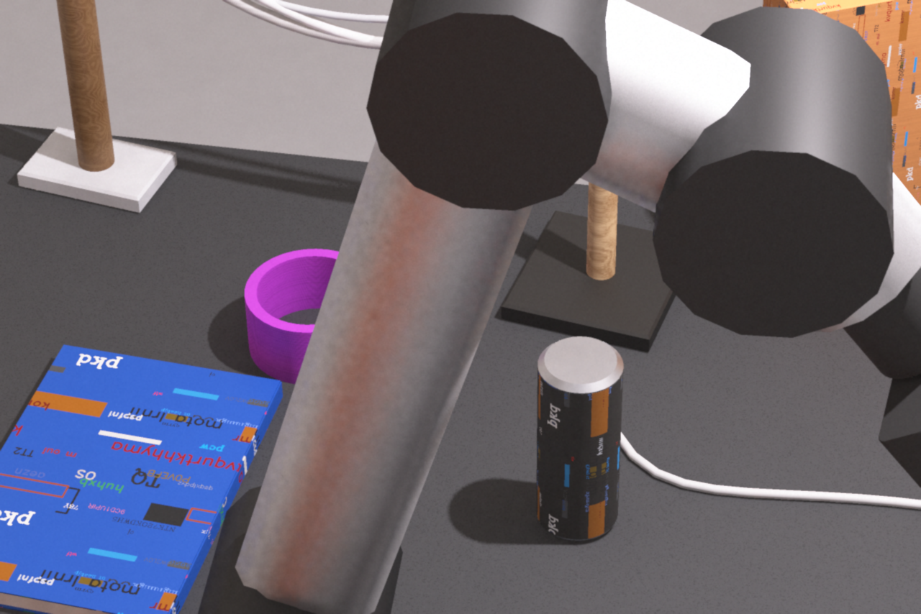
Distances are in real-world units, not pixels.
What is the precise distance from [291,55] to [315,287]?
1.405 meters

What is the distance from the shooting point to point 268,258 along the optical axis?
1837 millimetres

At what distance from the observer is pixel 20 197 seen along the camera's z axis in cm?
189.9

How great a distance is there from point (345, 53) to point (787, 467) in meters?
1.593

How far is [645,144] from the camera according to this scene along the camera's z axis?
1129mm

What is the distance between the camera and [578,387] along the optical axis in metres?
1.521

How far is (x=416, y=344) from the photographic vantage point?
1.227 m

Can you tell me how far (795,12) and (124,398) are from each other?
67.6 centimetres

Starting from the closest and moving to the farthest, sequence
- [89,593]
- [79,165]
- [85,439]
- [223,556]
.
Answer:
1. [223,556]
2. [89,593]
3. [85,439]
4. [79,165]

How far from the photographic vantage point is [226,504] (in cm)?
162.5

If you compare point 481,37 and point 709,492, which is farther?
point 709,492

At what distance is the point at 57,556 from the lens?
1.580 metres

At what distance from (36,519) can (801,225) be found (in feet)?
2.200

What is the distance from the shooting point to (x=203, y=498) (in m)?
1.620

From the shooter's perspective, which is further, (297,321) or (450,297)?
(297,321)

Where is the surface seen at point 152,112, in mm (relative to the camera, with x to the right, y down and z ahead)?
(-377, -238, 3053)

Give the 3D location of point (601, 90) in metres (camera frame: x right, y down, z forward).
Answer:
(0.062, -0.095, 1.099)
